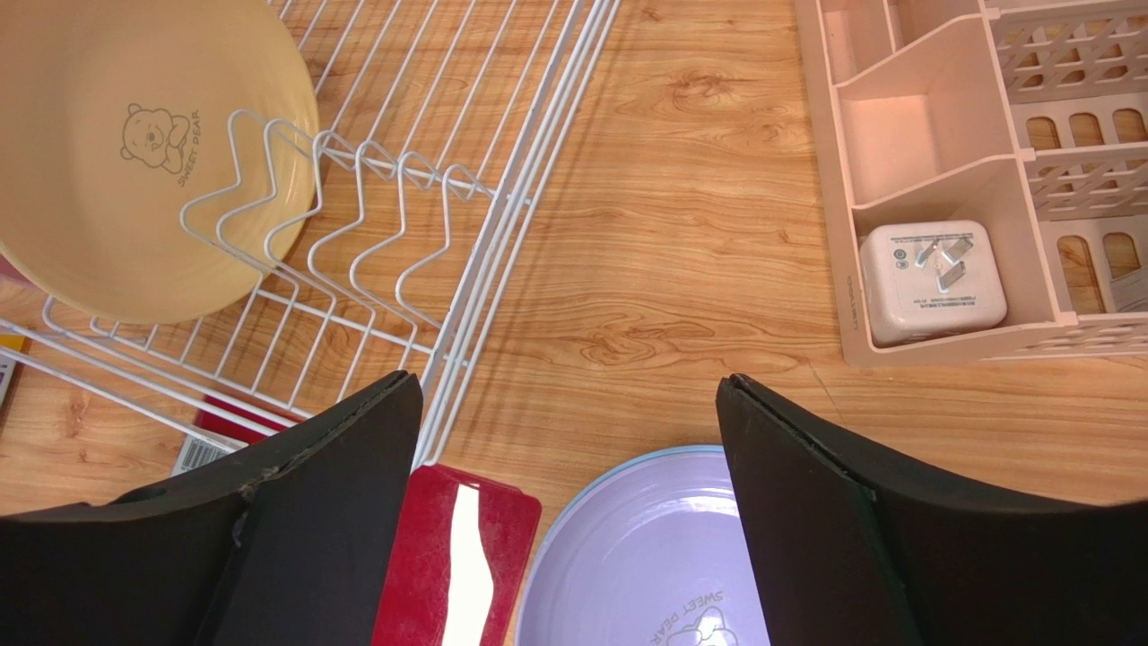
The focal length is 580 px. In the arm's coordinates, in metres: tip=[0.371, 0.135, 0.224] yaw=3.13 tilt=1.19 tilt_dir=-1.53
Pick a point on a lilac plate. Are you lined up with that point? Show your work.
Lilac plate: at (639, 580)
Going straight down, the gripper lands at: (615, 454)
Error right in the image ≈ 0.012 m
Error up in the image ≈ -0.068 m
Image right, in the arm's axes = (cos(yaw), sin(yaw)) = (cos(3.13), sin(3.13)) = (-1.000, 0.012)
Image up, in the arm's axes = (-sin(yaw), cos(yaw)) = (-0.012, -1.000)
Move = error right * image right + error up * image up = 0.012 * (-1.000, 0.012) + (-0.068) * (-0.012, -1.000) = (-0.011, 0.068) m
Goal = tip + move = (0.371, 0.135) + (-0.011, 0.068) = (0.360, 0.203) m
Length of the move = sqrt((-0.011)^2 + 0.068^2) = 0.069 m
Lined up (within 0.02 m)? 0.069 >= 0.02, so no
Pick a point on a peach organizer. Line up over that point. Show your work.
Peach organizer: at (978, 95)
Going straight down, the gripper lands at: (615, 454)
Error right in the image ≈ 0.197 m
Error up in the image ≈ 0.171 m
Image right, in the arm's axes = (cos(yaw), sin(yaw)) = (cos(3.13), sin(3.13)) = (-1.000, 0.012)
Image up, in the arm's axes = (-sin(yaw), cos(yaw)) = (-0.012, -1.000)
Move = error right * image right + error up * image up = 0.197 * (-1.000, 0.012) + 0.171 * (-0.012, -1.000) = (-0.199, -0.169) m
Goal = tip + move = (0.371, 0.135) + (-0.199, -0.169) = (0.172, -0.034) m
Length of the move = sqrt((-0.199)^2 + (-0.169)^2) = 0.261 m
Lined up before the move (within 0.02 m)? 0.261 >= 0.02, so no
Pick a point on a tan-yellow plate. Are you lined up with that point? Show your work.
Tan-yellow plate: at (129, 73)
Going straight down, the gripper lands at: (615, 454)
Error right in the image ≈ -0.237 m
Error up in the image ≈ 0.184 m
Image right, in the arm's axes = (cos(yaw), sin(yaw)) = (cos(3.13), sin(3.13)) = (-1.000, 0.012)
Image up, in the arm's axes = (-sin(yaw), cos(yaw)) = (-0.012, -1.000)
Move = error right * image right + error up * image up = -0.237 * (-1.000, 0.012) + 0.184 * (-0.012, -1.000) = (0.235, -0.187) m
Goal = tip + move = (0.371, 0.135) + (0.235, -0.187) = (0.606, -0.052) m
Length of the move = sqrt(0.235^2 + (-0.187)^2) = 0.300 m
Lined up (within 0.02 m)? 0.300 >= 0.02, so no
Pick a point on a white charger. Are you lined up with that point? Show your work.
White charger: at (934, 292)
Going straight down, the gripper lands at: (615, 454)
Error right in the image ≈ 0.163 m
Error up in the image ≈ 0.070 m
Image right, in the arm's axes = (cos(yaw), sin(yaw)) = (cos(3.13), sin(3.13)) = (-1.000, 0.012)
Image up, in the arm's axes = (-sin(yaw), cos(yaw)) = (-0.012, -1.000)
Move = error right * image right + error up * image up = 0.163 * (-1.000, 0.012) + 0.070 * (-0.012, -1.000) = (-0.164, -0.068) m
Goal = tip + move = (0.371, 0.135) + (-0.164, -0.068) = (0.207, 0.067) m
Length of the move = sqrt((-0.164)^2 + (-0.068)^2) = 0.178 m
Lined up (within 0.02 m)? 0.178 >= 0.02, so no
